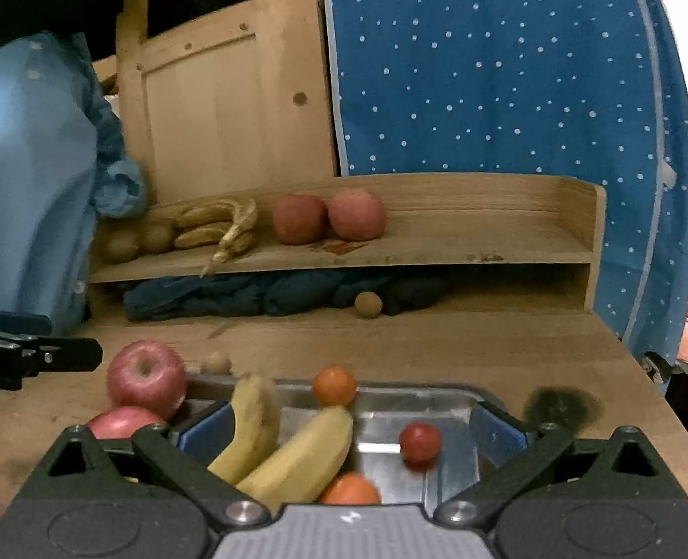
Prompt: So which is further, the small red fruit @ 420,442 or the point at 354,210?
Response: the point at 354,210

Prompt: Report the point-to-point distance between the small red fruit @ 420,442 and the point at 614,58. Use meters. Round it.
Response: 0.48 meters

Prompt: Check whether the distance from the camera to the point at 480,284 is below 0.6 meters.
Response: yes

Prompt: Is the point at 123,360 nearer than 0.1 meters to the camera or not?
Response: no

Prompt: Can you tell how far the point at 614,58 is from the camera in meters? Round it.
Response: 0.30 meters

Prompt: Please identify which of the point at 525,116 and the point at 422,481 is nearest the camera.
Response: the point at 422,481

